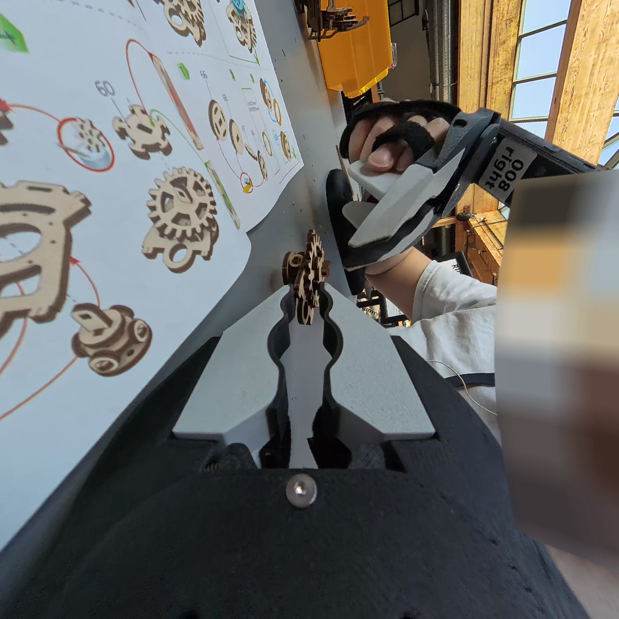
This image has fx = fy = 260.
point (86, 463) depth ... 6cm
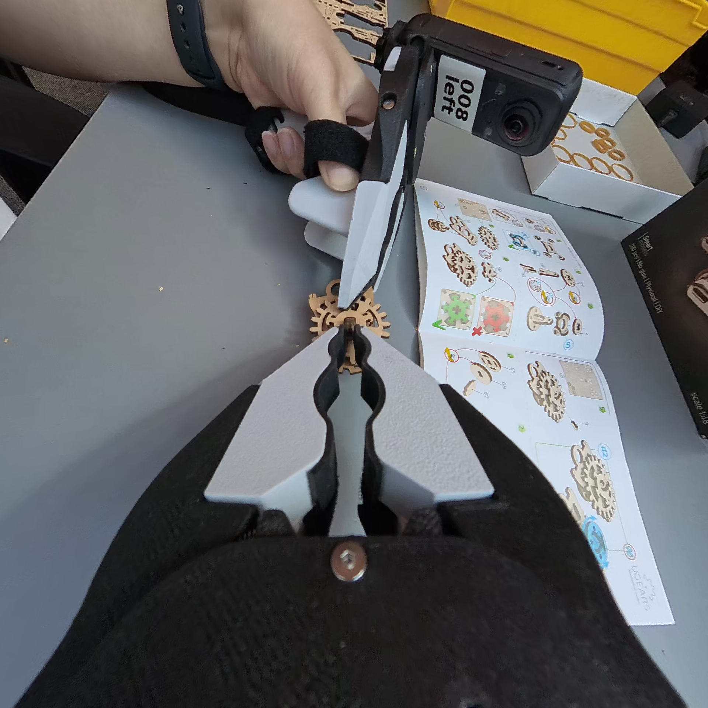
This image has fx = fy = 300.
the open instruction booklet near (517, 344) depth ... 21cm
